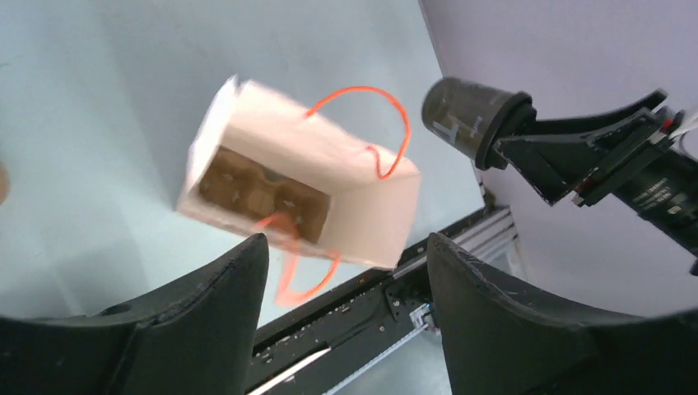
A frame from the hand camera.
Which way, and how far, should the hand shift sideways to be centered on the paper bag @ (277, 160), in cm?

10 left

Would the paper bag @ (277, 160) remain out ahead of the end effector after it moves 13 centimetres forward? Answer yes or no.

Yes.

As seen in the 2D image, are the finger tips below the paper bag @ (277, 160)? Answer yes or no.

Yes.

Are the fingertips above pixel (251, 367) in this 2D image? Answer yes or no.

Yes.

